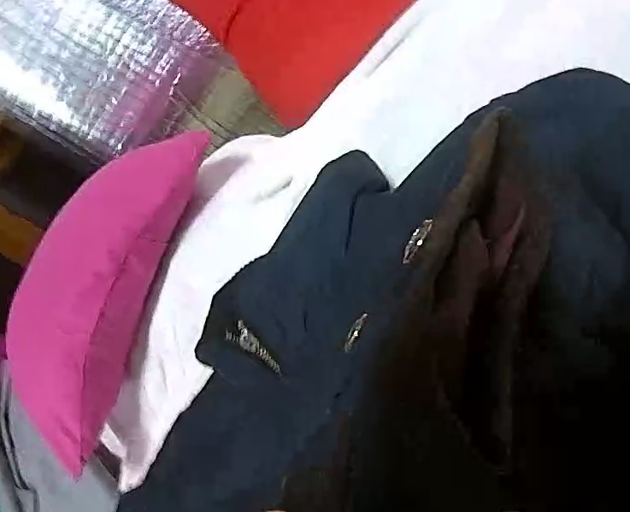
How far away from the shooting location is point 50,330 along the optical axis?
513 mm

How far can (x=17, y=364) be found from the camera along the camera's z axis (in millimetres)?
578

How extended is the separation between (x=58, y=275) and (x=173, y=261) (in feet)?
0.434

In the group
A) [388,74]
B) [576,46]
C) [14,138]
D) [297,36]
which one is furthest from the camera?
[14,138]

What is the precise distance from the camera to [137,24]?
776mm

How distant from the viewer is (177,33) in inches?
31.24

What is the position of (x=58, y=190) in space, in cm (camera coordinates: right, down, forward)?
(-50.1, -13.0, 93.2)

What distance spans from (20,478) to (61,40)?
2.315ft

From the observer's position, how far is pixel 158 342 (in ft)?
1.800

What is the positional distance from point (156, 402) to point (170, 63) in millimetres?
561

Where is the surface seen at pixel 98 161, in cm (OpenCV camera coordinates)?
(-42.2, -18.5, 95.1)

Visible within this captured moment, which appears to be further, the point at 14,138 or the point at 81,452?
the point at 14,138

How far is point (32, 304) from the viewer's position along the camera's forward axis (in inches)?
22.26

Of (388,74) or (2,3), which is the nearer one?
(388,74)

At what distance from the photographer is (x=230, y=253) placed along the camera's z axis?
0.520 meters

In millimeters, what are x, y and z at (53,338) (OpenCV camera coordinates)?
(-281, 84, 507)

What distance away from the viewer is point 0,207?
2.736 feet

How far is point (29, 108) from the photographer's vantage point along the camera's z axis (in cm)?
86.0

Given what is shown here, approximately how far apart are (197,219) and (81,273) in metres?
0.136

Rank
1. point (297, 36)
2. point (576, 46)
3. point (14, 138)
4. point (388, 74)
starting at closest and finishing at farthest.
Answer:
1. point (576, 46)
2. point (388, 74)
3. point (297, 36)
4. point (14, 138)

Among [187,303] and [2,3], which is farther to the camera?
[2,3]

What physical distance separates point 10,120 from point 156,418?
26.65 inches

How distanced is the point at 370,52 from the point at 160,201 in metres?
0.265
